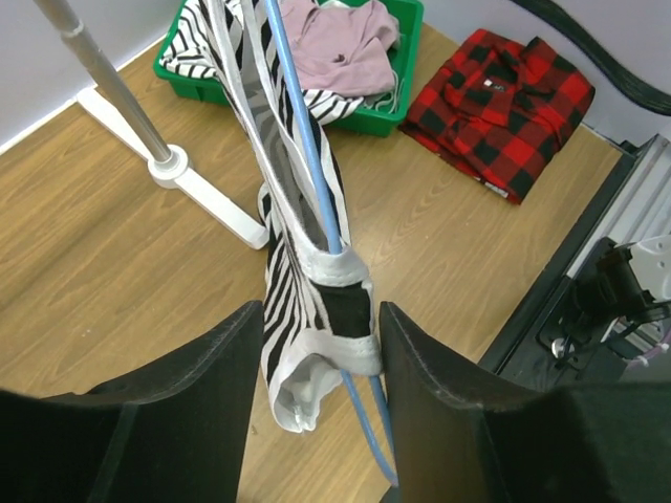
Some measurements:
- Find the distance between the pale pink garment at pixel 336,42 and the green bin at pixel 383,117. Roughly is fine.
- ~18 centimeters
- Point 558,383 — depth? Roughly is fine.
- ~53 centimeters
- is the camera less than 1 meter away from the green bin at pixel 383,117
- yes
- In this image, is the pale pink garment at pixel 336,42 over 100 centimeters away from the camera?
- no
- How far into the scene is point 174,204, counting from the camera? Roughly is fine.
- ~58 centimeters
